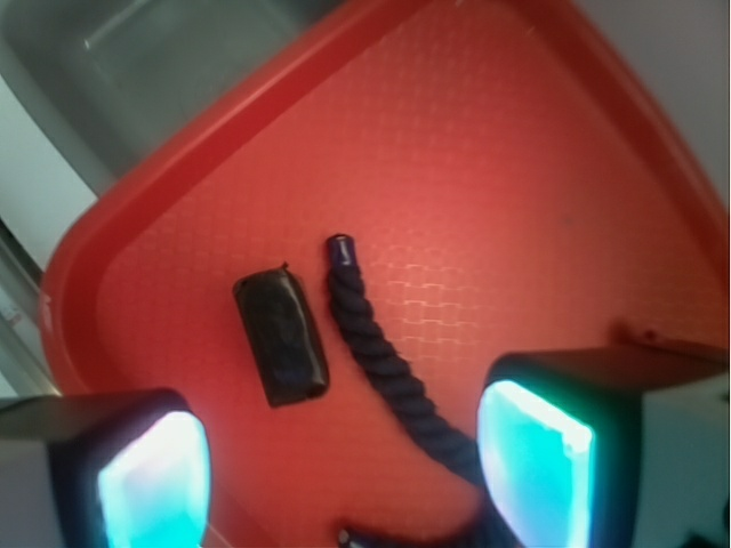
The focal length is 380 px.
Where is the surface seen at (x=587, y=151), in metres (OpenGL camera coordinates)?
(0.122, 0.065, -0.183)

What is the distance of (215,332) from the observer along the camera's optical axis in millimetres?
167

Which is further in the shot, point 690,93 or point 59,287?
point 690,93

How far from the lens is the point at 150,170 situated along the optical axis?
0.15m

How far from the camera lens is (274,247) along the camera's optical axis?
6.73 inches

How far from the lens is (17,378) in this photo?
5.97 inches

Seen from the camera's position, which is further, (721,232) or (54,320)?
(721,232)

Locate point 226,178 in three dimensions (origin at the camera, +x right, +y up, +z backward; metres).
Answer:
(-0.055, 0.046, -0.171)

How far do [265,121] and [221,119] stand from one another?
21mm

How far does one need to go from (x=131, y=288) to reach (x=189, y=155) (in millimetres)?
64

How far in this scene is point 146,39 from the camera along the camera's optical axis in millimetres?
177

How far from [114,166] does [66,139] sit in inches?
1.12

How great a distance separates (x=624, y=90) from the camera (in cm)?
17.5

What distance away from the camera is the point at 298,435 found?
16.8 centimetres

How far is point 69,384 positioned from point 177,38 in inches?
6.65

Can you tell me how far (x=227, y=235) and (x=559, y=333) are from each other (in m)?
0.16

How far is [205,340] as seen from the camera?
0.548 ft

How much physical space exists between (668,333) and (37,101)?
13.41 inches

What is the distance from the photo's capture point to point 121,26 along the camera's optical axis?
0.18 metres

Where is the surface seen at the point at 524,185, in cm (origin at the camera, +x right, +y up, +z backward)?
(8.6, 4.6, -18.0)
